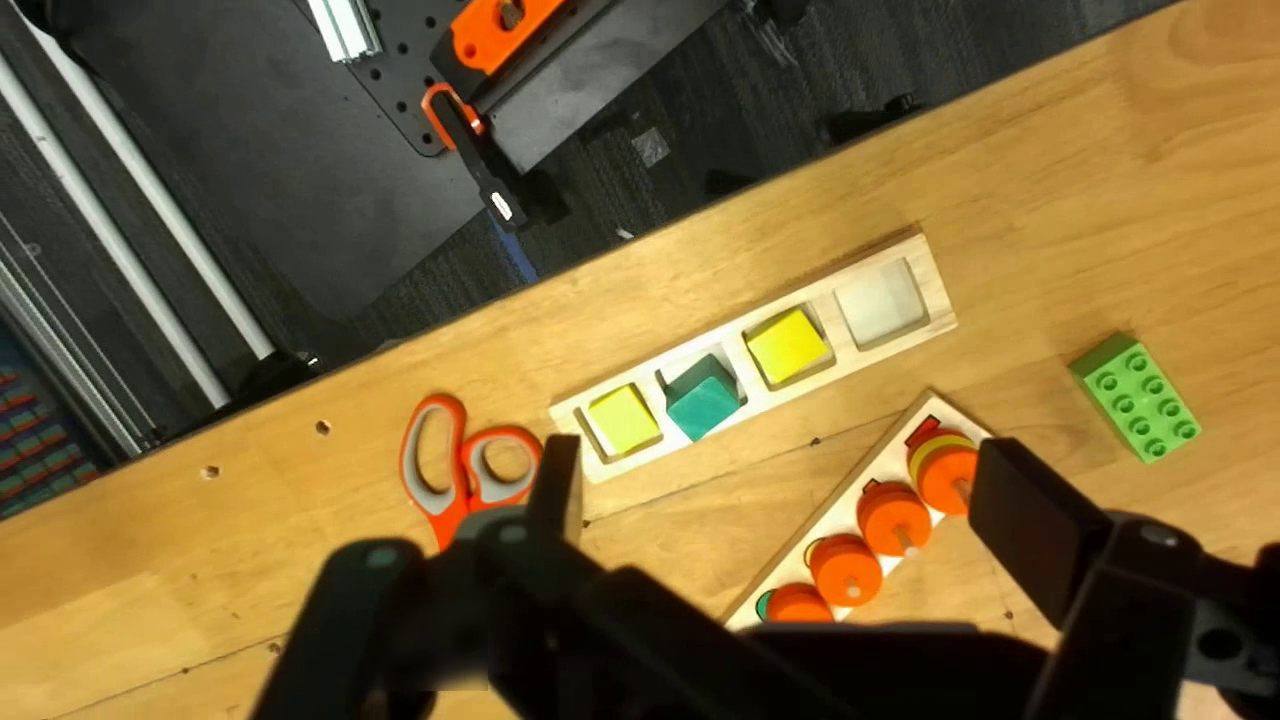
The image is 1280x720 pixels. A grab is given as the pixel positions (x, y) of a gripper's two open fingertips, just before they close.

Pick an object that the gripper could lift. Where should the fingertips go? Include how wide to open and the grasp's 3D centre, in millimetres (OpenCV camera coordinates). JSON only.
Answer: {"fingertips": [[1080, 425], [1175, 364]], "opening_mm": 54, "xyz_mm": [256, 17, 389]}

